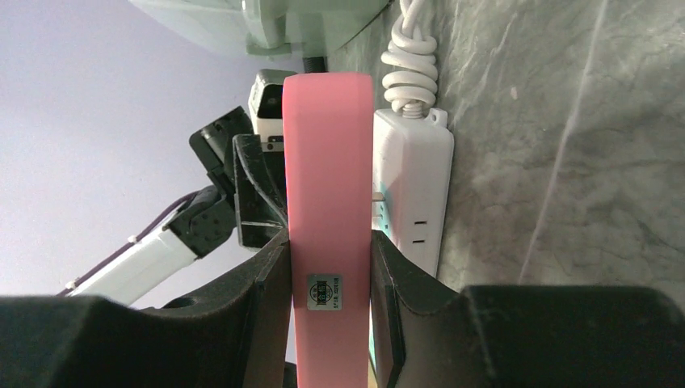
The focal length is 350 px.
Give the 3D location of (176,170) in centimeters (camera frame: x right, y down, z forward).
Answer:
(-37.5, -4.8, 76.0)

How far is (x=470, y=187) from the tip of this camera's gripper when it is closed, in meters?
0.081

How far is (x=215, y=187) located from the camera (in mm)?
413

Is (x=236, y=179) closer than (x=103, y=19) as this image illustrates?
Yes

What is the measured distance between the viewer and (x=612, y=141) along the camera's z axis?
0.334ft

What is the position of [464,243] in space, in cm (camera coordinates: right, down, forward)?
(6.4, 2.8, 19.2)

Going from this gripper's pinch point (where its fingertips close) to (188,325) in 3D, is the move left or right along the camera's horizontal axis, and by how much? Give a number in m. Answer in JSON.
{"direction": "left", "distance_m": 0.017}

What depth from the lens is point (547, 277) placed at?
0.429 ft

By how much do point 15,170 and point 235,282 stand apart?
887 millimetres

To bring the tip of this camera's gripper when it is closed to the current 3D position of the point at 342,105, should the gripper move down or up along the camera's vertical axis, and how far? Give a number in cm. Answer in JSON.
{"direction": "up", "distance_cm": 4.6}

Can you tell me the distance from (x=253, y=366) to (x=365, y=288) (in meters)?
0.060

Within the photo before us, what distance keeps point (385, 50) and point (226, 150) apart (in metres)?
0.197

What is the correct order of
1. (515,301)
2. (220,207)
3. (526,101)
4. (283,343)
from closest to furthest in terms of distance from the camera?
(515,301) < (283,343) < (526,101) < (220,207)

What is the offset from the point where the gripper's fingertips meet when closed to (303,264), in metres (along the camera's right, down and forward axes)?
(-0.011, 0.008, -0.020)

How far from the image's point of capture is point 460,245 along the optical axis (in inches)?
7.72

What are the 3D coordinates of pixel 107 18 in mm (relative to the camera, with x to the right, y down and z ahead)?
(-496, -358, 713)

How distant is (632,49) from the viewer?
0.095m

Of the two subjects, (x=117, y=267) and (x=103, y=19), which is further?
(x=103, y=19)

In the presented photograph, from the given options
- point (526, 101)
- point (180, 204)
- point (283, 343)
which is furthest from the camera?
point (180, 204)

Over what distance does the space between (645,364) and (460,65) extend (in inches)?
7.16

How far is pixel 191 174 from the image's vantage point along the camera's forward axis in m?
0.765

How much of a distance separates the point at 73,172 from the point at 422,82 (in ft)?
2.631

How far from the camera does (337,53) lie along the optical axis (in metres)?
0.612

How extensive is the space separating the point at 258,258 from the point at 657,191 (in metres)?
0.111

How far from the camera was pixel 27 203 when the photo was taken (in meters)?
0.705

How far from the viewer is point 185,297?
0.253 feet

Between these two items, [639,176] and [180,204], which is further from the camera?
[180,204]
